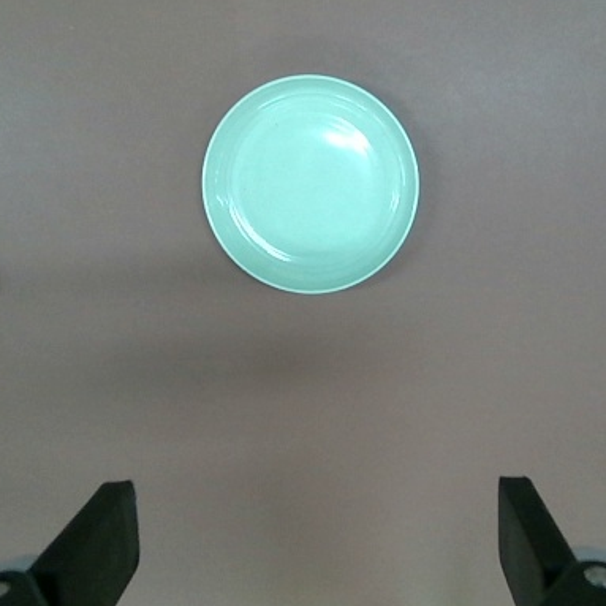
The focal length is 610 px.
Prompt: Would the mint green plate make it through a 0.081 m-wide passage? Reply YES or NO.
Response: NO.

